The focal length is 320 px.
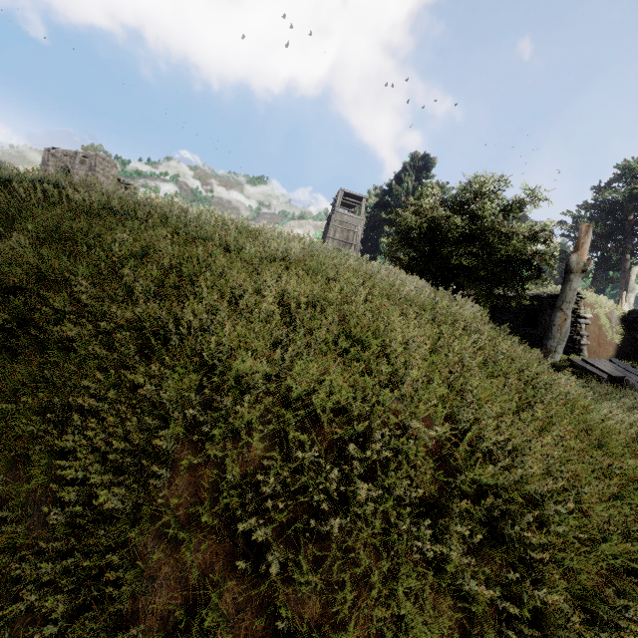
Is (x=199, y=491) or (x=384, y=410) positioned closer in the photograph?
(x=199, y=491)

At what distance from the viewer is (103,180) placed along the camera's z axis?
2656 centimetres

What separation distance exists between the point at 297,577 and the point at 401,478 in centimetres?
61

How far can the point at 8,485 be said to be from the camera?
145 cm

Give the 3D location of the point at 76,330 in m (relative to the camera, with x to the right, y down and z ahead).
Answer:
(-1.37, 0.06, 1.80)

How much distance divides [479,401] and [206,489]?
1.52 meters

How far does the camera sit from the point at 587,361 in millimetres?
9133

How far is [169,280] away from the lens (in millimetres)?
2043

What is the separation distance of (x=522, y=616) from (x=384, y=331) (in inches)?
55.5

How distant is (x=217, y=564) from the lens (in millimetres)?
1342

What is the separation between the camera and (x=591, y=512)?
1408 mm

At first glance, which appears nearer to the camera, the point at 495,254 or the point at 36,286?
the point at 36,286

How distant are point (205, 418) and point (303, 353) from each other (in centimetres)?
60

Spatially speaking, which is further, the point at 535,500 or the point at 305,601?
the point at 535,500

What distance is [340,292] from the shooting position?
2518 mm

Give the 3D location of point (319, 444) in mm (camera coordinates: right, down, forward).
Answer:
(3, 632, 1611)

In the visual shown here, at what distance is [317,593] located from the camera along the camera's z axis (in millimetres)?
1286

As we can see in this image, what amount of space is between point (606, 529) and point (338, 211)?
107ft

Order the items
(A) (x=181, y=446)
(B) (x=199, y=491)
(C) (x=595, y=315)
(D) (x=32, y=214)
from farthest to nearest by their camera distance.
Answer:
(C) (x=595, y=315) > (D) (x=32, y=214) > (A) (x=181, y=446) > (B) (x=199, y=491)

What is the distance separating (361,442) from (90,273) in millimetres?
2037

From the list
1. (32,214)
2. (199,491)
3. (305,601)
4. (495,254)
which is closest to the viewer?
(305,601)

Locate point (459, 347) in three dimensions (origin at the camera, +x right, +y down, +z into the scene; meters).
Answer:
(0.91, 0.18, 2.06)

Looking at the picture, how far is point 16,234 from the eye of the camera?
230 cm
